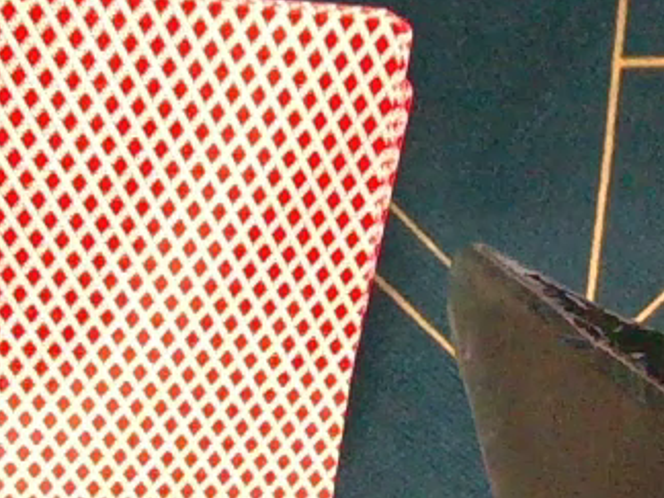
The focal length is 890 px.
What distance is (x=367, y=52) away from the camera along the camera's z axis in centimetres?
13.2

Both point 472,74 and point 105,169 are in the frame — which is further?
point 472,74

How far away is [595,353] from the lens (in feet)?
0.330

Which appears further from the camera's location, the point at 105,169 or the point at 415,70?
the point at 415,70

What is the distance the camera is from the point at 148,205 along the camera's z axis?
133 millimetres

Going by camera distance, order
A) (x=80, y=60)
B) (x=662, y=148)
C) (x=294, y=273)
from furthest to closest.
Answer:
(x=662, y=148)
(x=294, y=273)
(x=80, y=60)

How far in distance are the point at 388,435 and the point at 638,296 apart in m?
0.054

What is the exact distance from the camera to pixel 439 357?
0.568ft

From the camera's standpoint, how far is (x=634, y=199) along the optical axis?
0.171m

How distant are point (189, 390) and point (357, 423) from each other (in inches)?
1.60

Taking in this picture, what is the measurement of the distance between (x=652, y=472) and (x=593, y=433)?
1.3cm

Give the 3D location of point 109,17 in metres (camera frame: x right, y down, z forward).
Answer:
(-0.032, -0.033, 0.121)

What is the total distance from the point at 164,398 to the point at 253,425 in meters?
0.016

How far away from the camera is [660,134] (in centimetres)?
16.7

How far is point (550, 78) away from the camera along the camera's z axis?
0.158 metres

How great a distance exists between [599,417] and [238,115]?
6.4cm

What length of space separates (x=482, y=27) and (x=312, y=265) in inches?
1.97

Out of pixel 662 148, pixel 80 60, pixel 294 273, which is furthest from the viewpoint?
pixel 662 148

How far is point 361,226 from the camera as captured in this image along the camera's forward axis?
5.62 inches

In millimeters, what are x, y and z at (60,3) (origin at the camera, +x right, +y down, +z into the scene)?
(-38, -35, 119)

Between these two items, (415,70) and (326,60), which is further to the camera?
(415,70)

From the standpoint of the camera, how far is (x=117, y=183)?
0.130 meters

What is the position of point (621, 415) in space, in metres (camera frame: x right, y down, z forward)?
(0.028, 0.016, 0.095)
